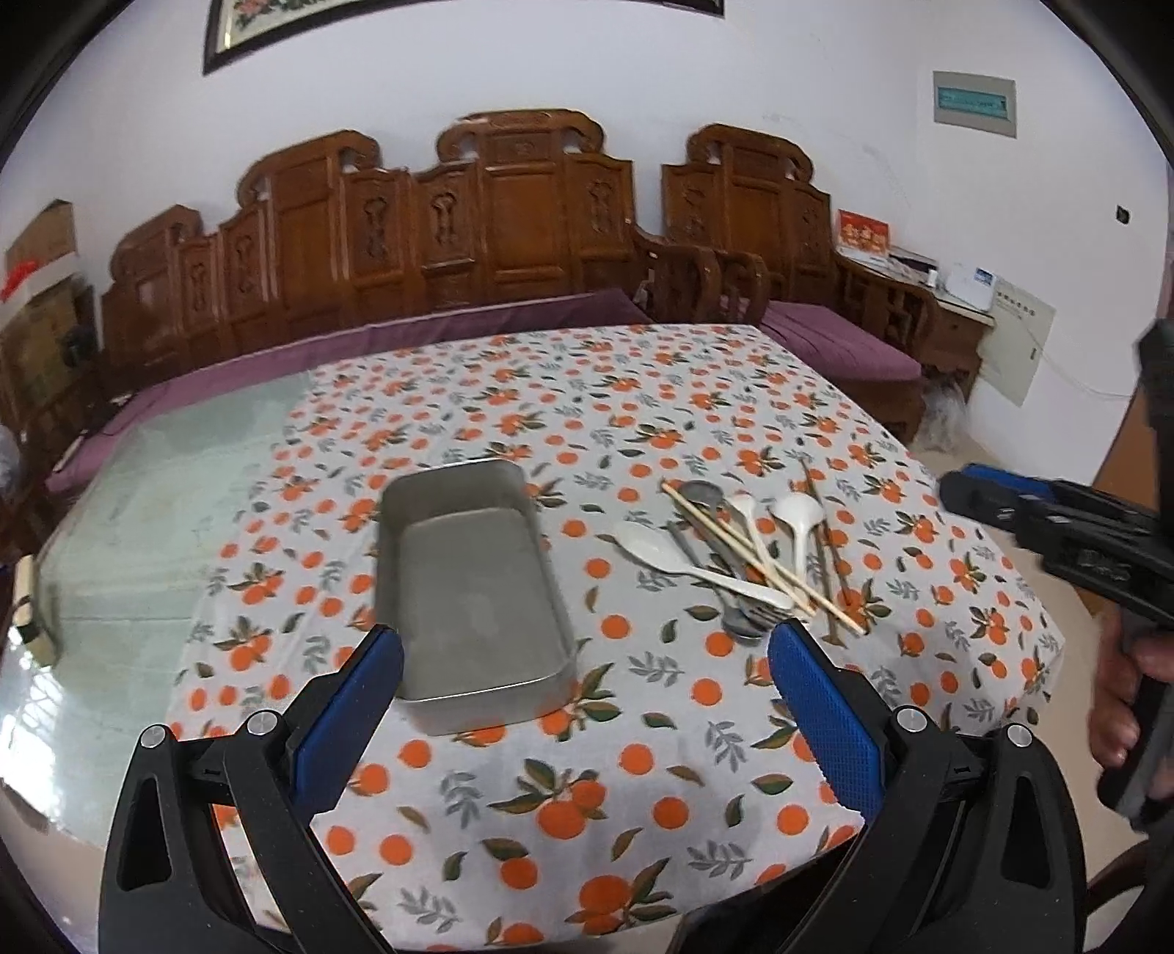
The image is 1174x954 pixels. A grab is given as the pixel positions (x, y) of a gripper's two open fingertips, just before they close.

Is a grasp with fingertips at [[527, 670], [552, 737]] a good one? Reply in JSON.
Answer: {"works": true}

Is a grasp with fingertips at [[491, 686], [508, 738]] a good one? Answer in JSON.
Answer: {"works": true}

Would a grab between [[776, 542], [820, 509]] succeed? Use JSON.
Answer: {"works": true}

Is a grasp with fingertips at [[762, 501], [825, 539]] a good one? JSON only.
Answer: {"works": true}

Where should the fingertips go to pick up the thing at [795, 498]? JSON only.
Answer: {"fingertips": [[759, 509], [830, 534]]}

